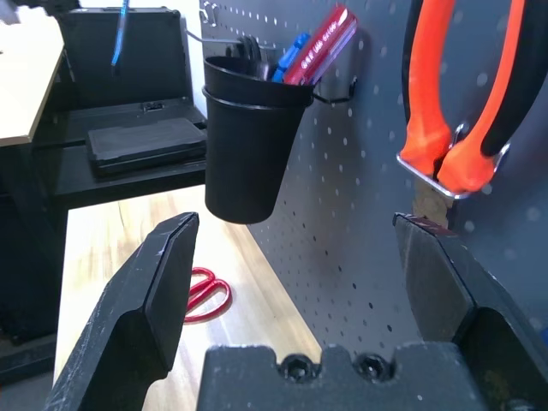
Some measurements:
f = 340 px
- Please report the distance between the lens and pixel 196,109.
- Roughly 1.444 m
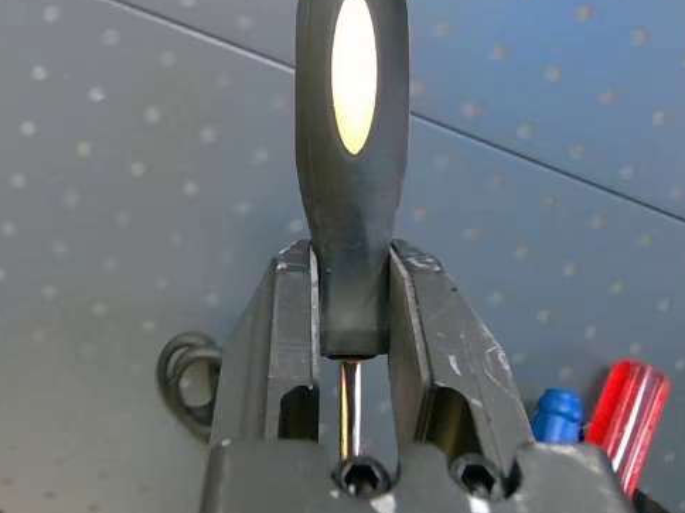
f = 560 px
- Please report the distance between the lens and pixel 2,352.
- Roughly 0.264 m
